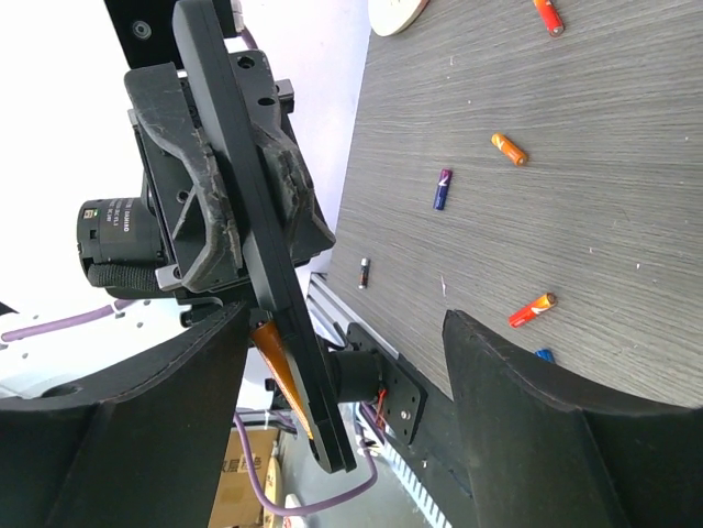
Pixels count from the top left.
What side-to-side motion aligns the claw with the red-orange battery at (525,314)? -> Right 137 millimetres
Tell me whether the jaws would still fall short of the orange battery at (499,140) once pushed 100 millimetres along their axis. Return a boolean. -> True
Is the blue battery at (445,176) leftwards compared to the claw? Return a boolean. -> False
Would a move to the left bring the gripper in line with the orange battery at (499,140)? Return a boolean. -> False
how far in front of the tool tip is the red-orange battery at (525,314), along the approach -> ~103 millimetres
